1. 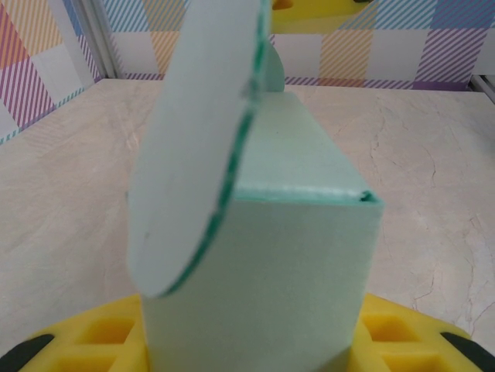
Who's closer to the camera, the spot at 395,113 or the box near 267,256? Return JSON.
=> {"answer": "box near 267,256"}
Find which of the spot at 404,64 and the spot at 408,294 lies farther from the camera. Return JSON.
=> {"answer": "spot at 404,64"}
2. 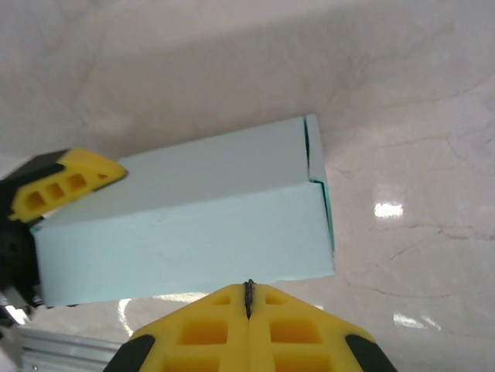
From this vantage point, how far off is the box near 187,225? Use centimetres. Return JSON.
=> {"answer_cm": 14.2}
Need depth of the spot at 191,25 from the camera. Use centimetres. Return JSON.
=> {"answer_cm": 20.9}
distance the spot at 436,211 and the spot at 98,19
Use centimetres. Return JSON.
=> {"answer_cm": 28.5}
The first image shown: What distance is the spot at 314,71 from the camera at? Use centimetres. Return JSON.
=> {"answer_cm": 59.5}
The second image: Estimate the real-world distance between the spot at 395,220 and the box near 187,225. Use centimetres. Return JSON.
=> {"answer_cm": 16.5}
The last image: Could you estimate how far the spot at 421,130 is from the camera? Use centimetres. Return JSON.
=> {"answer_cm": 19.8}
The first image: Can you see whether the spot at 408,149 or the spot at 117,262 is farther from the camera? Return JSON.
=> {"answer": "spot at 408,149"}
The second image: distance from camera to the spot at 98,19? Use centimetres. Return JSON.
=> {"answer_cm": 22.4}
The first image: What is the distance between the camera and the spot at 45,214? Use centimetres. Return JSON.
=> {"answer_cm": 32.3}
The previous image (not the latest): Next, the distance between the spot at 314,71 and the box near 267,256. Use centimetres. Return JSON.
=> {"answer_cm": 61.3}
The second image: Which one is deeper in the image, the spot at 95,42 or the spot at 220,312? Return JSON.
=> {"answer": "spot at 95,42"}
